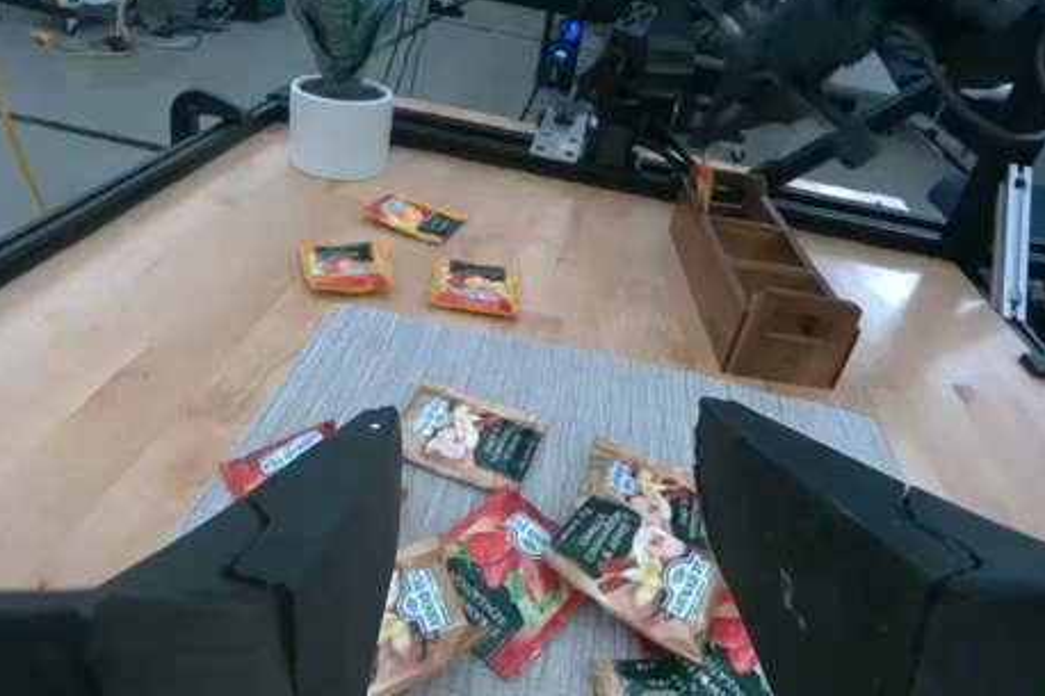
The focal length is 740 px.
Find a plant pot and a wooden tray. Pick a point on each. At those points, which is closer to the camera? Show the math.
Plant pot: at (338, 126), depth ≈ 65.9 cm
Wooden tray: at (779, 322), depth ≈ 46.2 cm
Compare the depths: 46.2 < 65.9
Answer: wooden tray
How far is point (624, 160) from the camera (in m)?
0.759
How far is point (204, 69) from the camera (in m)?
3.717
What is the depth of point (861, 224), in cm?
72.8
